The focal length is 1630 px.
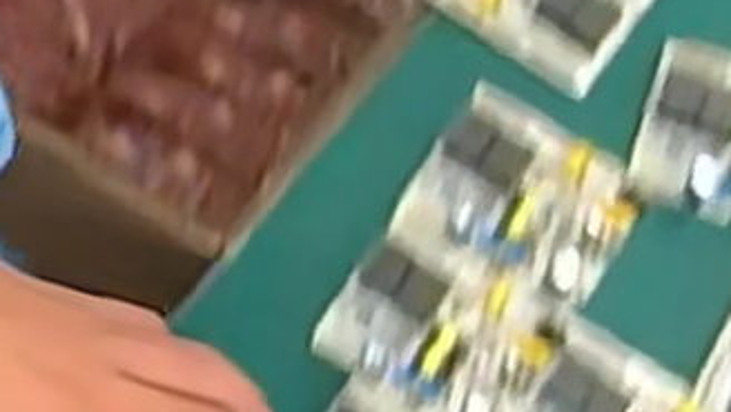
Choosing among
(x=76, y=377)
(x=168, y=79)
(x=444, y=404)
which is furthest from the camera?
(x=168, y=79)

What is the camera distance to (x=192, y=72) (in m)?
0.899

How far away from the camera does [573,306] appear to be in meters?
0.621

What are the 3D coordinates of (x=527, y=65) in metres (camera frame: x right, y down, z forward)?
(0.066, -0.058, 0.671)

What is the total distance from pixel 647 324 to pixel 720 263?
0.038m

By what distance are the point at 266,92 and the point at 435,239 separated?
303 mm

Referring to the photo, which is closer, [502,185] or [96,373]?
[96,373]

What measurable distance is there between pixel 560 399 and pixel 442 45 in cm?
15.8

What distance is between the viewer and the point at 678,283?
0.664 m

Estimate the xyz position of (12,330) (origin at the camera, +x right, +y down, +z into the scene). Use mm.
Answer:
(-108, 38, 495)

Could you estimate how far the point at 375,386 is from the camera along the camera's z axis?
1.996 feet

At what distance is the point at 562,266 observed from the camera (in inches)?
24.31

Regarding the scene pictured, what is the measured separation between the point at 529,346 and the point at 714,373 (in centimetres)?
8.3

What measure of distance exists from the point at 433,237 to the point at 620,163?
0.081 metres

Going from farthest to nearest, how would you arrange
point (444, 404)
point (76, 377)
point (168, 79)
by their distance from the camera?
point (168, 79) → point (444, 404) → point (76, 377)

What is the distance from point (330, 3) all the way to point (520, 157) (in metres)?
0.313

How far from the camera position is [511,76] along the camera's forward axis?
0.670m

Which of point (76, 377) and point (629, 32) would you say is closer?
point (76, 377)

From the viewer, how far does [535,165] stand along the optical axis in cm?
64.5

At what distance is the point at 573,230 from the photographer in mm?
637

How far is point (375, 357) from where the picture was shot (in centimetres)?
61.5

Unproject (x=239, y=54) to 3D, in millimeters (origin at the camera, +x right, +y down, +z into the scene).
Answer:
(-71, -86, 921)
